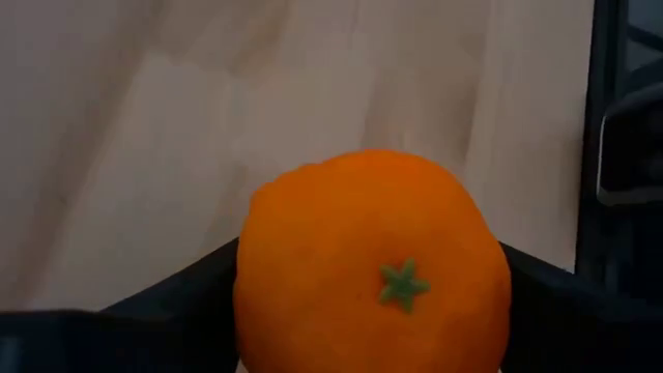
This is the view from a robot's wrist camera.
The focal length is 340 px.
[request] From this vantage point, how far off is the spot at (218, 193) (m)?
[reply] 0.129 metres.
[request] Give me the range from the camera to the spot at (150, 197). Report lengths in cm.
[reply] 12.4 centimetres.
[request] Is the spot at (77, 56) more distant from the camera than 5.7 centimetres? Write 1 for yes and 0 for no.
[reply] 1
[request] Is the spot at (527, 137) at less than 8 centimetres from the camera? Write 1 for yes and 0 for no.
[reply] 0
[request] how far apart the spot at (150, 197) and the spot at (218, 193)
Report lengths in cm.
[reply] 2.4 centimetres.
